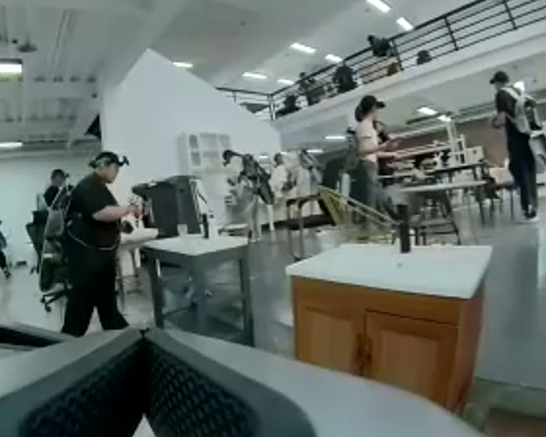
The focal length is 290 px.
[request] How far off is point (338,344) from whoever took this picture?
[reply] 103.8 centimetres
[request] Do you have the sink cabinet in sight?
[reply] yes
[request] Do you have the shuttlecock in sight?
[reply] no
